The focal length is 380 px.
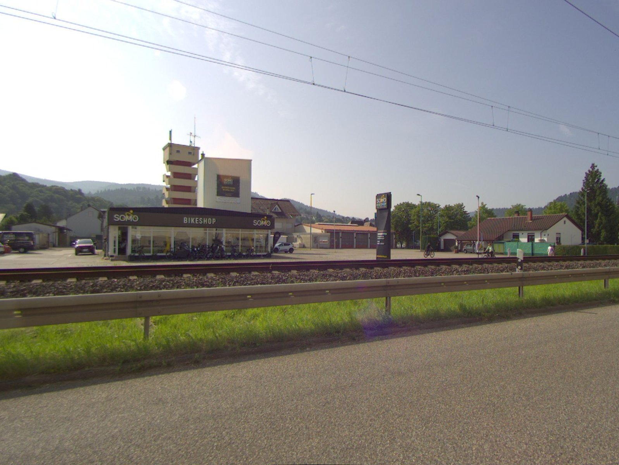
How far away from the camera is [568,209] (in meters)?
62.3

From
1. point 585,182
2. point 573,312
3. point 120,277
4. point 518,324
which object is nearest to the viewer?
point 518,324

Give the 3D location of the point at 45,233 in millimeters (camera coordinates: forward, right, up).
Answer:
(64163, -43749, -189)

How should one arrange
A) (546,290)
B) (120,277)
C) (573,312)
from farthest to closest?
1. (546,290)
2. (120,277)
3. (573,312)

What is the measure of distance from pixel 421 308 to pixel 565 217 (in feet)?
199

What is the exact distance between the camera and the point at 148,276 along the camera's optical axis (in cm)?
913

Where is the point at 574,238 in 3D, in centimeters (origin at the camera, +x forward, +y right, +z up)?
(5704, 4033, -83)

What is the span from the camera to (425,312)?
6658mm

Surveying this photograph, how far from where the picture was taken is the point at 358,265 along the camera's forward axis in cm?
1279

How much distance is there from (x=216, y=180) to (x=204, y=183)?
2.07m

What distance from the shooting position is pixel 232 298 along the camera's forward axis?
541 cm

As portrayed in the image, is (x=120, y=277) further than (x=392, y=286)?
Yes

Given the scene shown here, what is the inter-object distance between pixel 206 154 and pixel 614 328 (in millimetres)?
59781

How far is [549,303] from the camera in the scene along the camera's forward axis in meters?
8.30

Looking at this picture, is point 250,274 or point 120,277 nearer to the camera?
point 120,277

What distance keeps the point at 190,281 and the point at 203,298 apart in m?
4.16

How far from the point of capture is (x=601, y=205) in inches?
2325

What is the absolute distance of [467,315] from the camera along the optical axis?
6.99 m

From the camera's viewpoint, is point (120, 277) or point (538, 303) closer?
point (538, 303)

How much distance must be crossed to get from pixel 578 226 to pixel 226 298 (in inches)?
2631

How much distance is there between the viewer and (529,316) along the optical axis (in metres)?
7.41

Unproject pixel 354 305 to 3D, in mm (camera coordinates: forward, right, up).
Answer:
(7505, 877, -1392)

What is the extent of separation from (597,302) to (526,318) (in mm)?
3393
